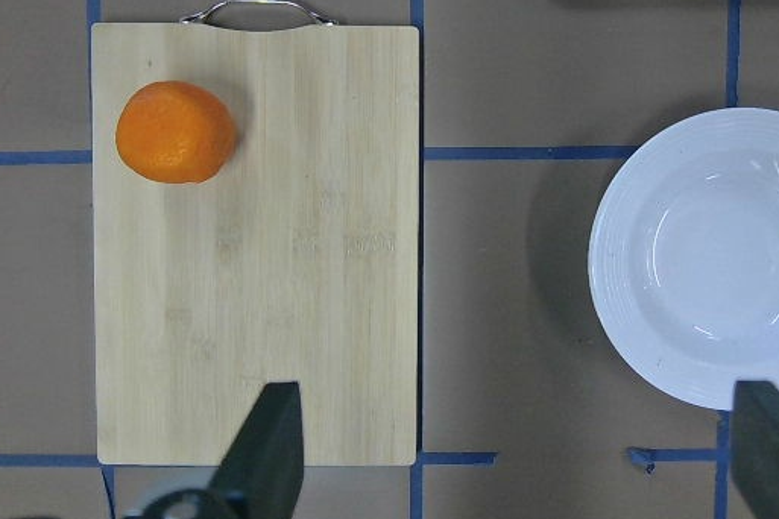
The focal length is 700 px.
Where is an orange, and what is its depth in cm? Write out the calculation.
Position in the image: (176, 131)
Opposite edges: (123, 108), (228, 160)
Size in pixels = √((228 − 123)² + (160 − 108)²) = 117 px
True size ≈ 7.4 cm
Depth = focal length × true size / size in pixels = 700 × 7.4 / 117 = 44.3 cm
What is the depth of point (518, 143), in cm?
53.9
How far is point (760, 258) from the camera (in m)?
0.540
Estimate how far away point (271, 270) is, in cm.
53.1
